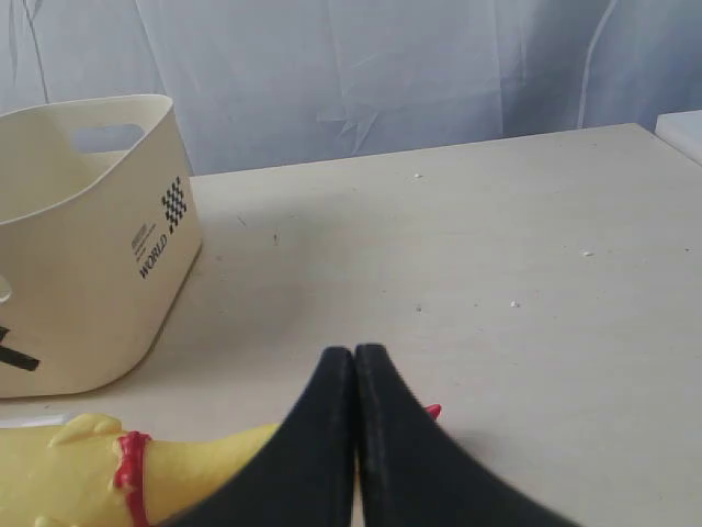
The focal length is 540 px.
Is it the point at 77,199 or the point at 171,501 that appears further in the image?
the point at 77,199

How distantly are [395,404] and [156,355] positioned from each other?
371mm

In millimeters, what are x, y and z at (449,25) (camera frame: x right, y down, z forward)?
(131, -284, 715)

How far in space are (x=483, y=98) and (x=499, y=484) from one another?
75.8 cm

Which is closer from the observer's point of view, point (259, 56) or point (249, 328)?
point (249, 328)

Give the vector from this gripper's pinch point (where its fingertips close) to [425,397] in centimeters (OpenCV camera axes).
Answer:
(4.8, 6.9, 23.8)

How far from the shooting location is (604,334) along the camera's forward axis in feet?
1.278

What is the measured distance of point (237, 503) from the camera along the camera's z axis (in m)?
0.064

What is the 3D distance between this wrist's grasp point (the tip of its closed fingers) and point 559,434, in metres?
0.253

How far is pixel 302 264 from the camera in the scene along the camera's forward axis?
0.505m

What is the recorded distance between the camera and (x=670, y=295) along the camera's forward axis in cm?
41.7

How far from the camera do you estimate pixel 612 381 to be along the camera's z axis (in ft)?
1.162

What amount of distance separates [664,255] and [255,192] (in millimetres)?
423

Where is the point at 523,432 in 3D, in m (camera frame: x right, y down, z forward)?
(0.105, 0.115, 0.329)

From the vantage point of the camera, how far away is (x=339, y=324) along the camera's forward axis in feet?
1.401

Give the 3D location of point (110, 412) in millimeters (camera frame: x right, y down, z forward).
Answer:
(-165, 117, 376)

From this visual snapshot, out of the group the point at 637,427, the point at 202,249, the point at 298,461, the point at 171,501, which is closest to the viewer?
the point at 298,461

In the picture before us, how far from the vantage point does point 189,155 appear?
0.816 meters

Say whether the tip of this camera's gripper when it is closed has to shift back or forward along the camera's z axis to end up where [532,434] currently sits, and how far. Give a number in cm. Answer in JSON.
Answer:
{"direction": "forward", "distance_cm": 20.7}

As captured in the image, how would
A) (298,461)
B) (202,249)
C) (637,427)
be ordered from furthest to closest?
1. (202,249)
2. (637,427)
3. (298,461)

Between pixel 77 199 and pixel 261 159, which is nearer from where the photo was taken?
pixel 77 199

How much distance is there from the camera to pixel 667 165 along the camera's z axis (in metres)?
0.594

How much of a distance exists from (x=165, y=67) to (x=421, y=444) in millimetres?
768

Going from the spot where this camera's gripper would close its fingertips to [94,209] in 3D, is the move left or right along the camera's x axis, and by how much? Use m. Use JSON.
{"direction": "left", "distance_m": 0.161}

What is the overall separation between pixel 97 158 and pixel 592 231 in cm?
47.9

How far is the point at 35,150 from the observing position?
51.5cm

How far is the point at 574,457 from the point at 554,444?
1.2 centimetres
